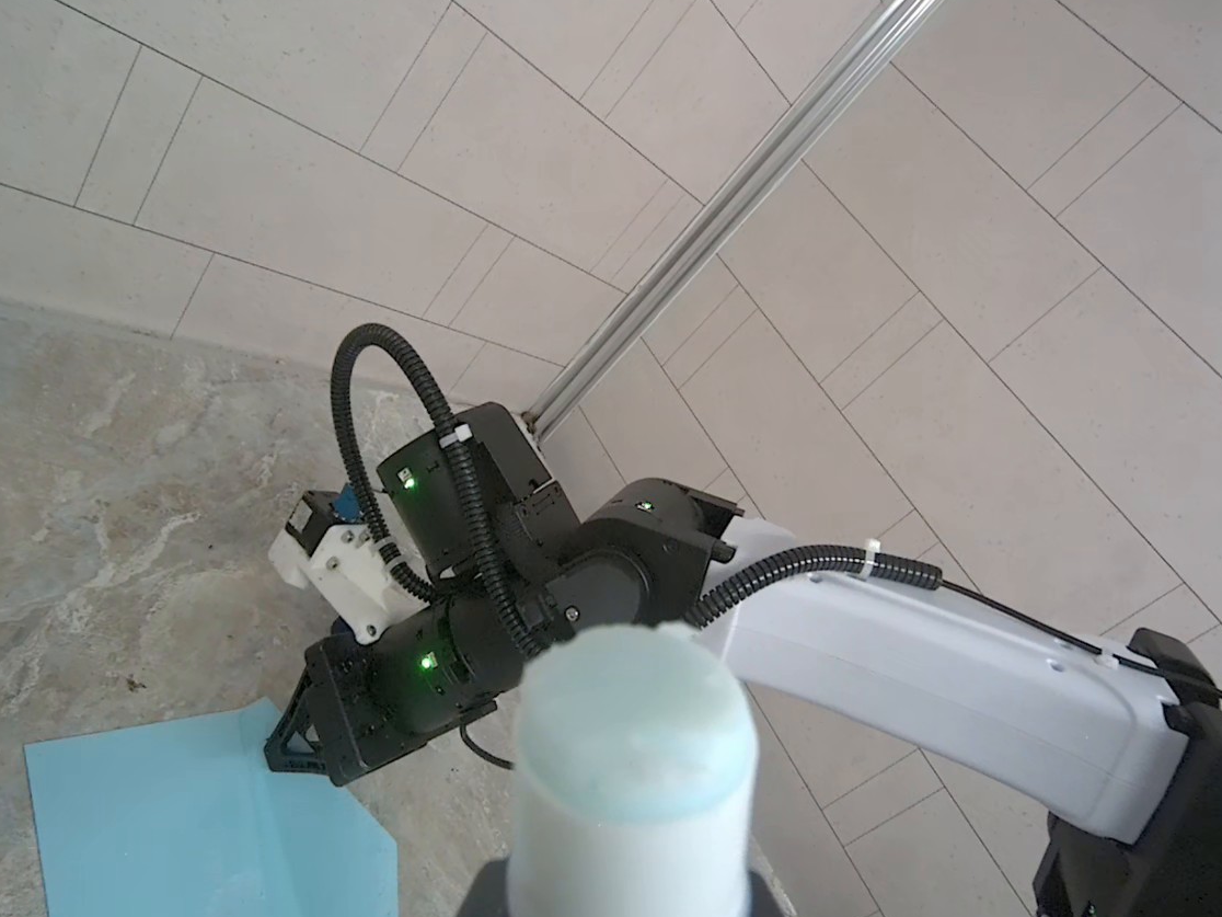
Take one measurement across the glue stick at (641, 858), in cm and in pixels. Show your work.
Physical size ~ 2.2 cm
Edge pixels: (511, 853), (745, 863)
Size in the image = sqrt((745 - 511)**2 + (863 - 853)**2) = 234 px
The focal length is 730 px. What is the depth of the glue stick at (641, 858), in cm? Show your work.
Depth = focal length * physical size / size in the image = 730 * 2.2 / 234 = 6.9 cm
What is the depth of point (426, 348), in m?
0.802
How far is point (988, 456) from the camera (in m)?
0.703
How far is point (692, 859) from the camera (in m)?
0.067
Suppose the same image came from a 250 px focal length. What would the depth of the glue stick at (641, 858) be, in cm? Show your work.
Depth = focal length * physical size / size in the image = 250 * 2.2 / 234 = 2.4 cm
